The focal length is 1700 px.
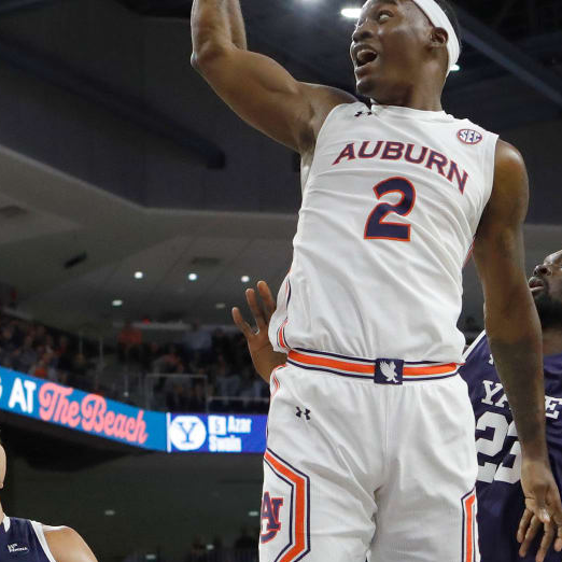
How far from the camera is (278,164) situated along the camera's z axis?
87.4 feet

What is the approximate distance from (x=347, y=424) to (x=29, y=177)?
20.8 meters

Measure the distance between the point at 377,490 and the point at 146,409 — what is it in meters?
22.8

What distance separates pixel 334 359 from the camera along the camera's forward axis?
391 centimetres

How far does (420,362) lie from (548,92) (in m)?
22.0

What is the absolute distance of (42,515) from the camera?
3018 cm

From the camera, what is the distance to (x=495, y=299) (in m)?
4.26

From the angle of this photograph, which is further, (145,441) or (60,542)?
(145,441)

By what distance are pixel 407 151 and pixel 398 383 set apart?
0.59 m

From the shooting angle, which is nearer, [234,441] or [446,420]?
[446,420]

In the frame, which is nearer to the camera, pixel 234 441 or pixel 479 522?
pixel 479 522

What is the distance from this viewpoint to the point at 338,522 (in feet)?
12.5

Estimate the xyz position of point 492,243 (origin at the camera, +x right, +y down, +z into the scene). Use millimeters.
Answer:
(538, -95, 4314)

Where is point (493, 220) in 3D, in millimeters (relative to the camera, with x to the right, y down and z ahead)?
(540, -155, 4312)

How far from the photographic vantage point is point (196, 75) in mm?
25947

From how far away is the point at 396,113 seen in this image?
4204mm

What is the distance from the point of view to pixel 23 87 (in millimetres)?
23905

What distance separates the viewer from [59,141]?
24.3 meters

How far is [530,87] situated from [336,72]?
3.12 m

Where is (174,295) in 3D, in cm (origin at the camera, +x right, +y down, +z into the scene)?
(-185, 26, 2991)

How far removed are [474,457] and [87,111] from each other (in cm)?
2142
